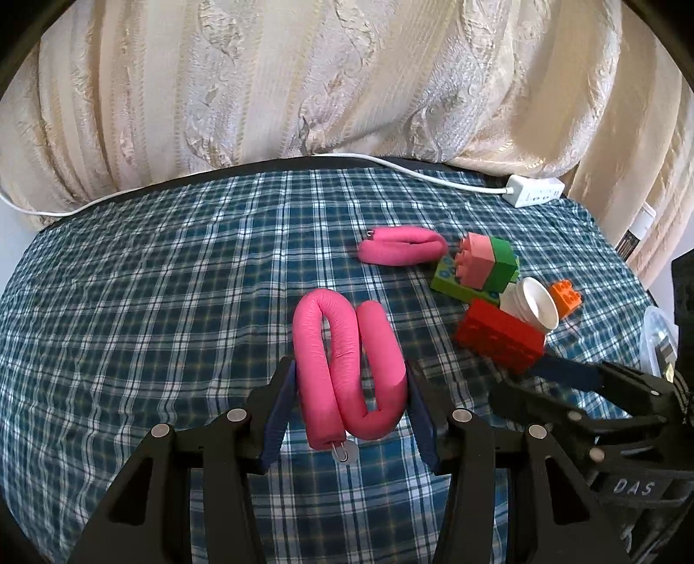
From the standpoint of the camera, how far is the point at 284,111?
0.959 feet

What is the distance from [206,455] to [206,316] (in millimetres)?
146

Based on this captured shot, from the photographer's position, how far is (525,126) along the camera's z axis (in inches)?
12.07

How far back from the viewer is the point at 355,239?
249 mm

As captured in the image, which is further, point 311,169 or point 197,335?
point 311,169

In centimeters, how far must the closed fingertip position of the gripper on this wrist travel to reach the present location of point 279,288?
9.9

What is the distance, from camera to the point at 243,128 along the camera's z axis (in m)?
0.31

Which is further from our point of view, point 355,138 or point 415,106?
point 355,138

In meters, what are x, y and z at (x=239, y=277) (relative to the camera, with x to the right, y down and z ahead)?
(-0.090, -0.014, 0.209)

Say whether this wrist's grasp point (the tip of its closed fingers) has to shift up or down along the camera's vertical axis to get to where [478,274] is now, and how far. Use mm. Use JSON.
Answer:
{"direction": "up", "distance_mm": 50}

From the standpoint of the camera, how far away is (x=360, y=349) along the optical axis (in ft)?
0.38

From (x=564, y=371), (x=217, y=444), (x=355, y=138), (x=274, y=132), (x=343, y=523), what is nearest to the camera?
(x=217, y=444)

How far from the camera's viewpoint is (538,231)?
29.7 centimetres

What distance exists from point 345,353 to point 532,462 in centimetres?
8.4

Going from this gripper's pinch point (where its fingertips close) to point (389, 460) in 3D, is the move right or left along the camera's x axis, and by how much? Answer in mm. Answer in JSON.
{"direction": "right", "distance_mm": 23}

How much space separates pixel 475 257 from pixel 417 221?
11.3 centimetres

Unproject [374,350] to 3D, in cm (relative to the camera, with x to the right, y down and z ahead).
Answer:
(1.1, 2.4, 11.2)

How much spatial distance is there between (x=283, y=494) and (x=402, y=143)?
42.2 cm

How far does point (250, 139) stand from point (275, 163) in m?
0.05

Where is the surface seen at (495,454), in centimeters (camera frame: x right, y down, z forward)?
(4.5, 4.9, 6.1)

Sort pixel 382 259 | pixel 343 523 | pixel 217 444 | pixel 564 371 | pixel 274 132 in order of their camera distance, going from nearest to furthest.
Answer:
pixel 217 444 → pixel 343 523 → pixel 564 371 → pixel 382 259 → pixel 274 132

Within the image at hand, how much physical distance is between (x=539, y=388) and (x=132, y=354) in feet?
1.04

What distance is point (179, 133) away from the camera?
0.903 feet

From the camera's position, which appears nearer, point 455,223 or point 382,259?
point 382,259

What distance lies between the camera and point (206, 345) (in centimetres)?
16.7

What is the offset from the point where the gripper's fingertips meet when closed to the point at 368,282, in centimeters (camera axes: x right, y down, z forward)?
(1.7, -4.4, 8.5)

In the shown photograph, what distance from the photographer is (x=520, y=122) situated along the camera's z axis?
0.31 meters
